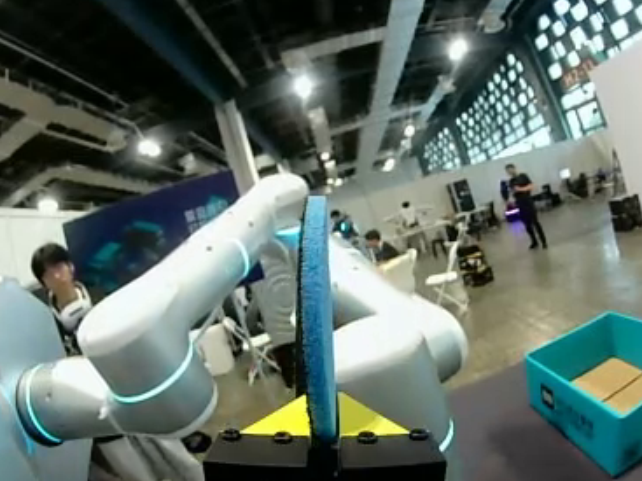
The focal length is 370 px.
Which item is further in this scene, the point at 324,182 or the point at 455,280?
the point at 324,182

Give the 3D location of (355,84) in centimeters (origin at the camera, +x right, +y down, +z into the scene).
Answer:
(70.8, -322.0, 711.5)

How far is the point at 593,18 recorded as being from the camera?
14.073 ft

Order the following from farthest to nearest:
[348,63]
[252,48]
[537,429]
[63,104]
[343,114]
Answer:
[343,114], [348,63], [252,48], [63,104], [537,429]

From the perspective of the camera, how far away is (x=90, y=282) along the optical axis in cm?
171.5

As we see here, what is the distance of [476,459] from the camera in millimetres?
632

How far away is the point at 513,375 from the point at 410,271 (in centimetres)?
226.0

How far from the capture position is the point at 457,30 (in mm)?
5956

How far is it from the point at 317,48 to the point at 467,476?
6174mm

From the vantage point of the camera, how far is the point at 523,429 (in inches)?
26.01

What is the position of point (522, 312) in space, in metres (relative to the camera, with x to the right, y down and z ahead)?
(2.005, 0.694, 3.237)

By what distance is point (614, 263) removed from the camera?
3.246 metres

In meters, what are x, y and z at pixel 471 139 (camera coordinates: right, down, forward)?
(3.251, -2.241, 7.350)

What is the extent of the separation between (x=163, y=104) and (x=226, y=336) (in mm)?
4189

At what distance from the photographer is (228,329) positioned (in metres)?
4.512

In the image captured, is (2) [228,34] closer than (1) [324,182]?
Yes

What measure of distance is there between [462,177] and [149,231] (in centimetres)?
643.2

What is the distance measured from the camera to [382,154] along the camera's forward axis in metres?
7.201

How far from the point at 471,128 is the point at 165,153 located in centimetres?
643.5

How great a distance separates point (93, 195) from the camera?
6.247 metres

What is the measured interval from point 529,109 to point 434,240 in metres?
3.646

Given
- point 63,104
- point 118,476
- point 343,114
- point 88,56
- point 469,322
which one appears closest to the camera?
point 118,476

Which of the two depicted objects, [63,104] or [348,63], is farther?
[348,63]
